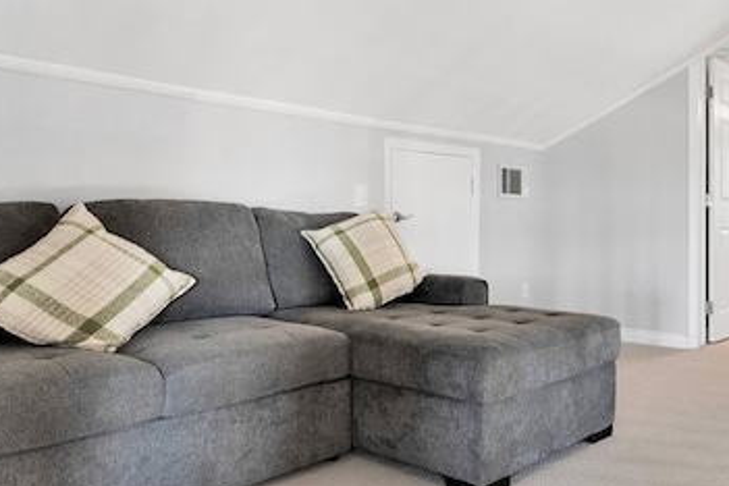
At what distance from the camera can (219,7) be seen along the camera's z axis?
2.78m

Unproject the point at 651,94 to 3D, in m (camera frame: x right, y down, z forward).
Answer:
(1.96, -1.02, 4.56)

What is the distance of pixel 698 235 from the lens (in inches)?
173

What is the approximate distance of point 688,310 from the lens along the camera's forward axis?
4427 mm

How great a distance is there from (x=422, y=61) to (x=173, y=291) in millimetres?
1800

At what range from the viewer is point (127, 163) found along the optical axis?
3.00 meters

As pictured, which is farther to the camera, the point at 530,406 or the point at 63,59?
the point at 63,59

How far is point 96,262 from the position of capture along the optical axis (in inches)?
92.4

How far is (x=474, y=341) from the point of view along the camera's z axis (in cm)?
221

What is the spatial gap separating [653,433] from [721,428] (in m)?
0.31

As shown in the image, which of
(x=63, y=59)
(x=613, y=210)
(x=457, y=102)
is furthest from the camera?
(x=613, y=210)

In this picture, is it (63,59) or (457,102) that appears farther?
(457,102)

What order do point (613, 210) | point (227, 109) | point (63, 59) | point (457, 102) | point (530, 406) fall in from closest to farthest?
point (530, 406) < point (63, 59) < point (227, 109) < point (457, 102) < point (613, 210)

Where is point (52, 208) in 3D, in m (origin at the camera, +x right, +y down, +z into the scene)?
(-1.09, -0.13, 2.58)

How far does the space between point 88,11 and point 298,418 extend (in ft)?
5.38

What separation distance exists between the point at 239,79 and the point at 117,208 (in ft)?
2.87

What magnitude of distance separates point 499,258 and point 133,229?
2.74m

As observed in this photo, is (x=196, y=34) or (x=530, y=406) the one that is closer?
(x=530, y=406)

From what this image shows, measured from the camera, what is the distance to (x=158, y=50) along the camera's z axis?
2.88m

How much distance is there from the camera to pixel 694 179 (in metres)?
4.37

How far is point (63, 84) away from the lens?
2826mm

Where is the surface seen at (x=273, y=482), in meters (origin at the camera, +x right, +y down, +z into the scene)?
(-0.28, 0.77, 2.33)

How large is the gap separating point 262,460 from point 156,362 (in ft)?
1.53
